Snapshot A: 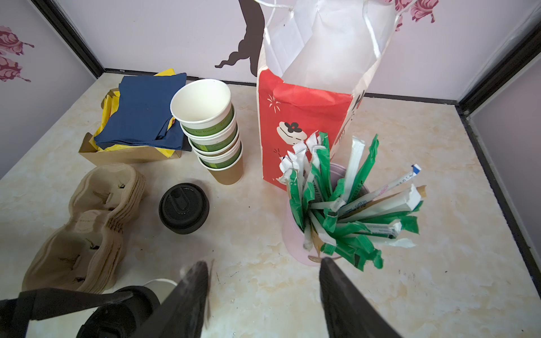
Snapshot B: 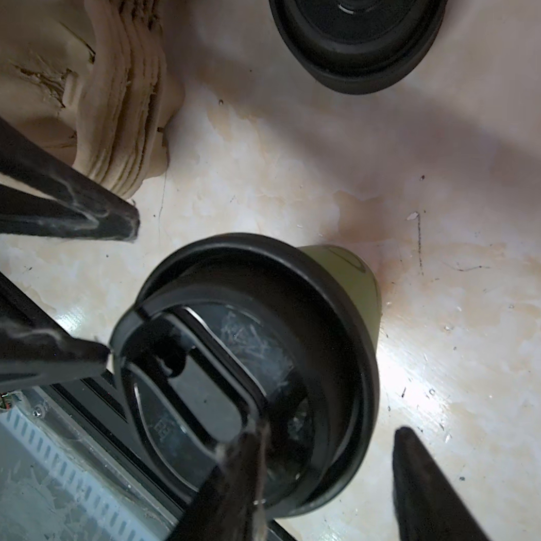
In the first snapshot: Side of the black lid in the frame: left.
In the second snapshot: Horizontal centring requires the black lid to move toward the left.
